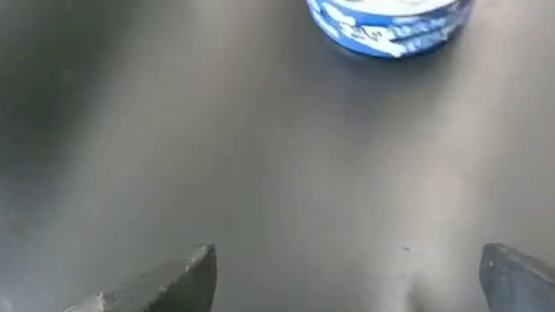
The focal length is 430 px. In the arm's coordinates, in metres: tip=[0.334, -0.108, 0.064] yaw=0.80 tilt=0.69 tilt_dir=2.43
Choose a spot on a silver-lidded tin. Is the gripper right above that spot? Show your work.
Silver-lidded tin: pixel (379, 29)
Going straight down, the gripper lands at: (345, 287)
Gap right in the image ~ 0.016 m
Gap up in the image ~ 0.104 m
Image right, in the arm's axes = (cos(yaw), sin(yaw)) = (cos(0.80), sin(0.80)) = (0.697, 0.717)
Image up, in the arm's axes = (-sin(yaw), cos(yaw)) = (-0.717, 0.697)
Move = gap right * image right + gap up * image up = 0.016 * (0.697, 0.717) + 0.104 * (-0.717, 0.697) = (-0.063, 0.084) m
Goal = tip + move = (0.334, -0.108) + (-0.063, 0.084) = (0.271, -0.024) m
Length of the move = sqrt((-0.063)**2 + 0.084**2) = 0.105 m
Lined up (within 0.02 m)? 0.105 >= 0.02, so no
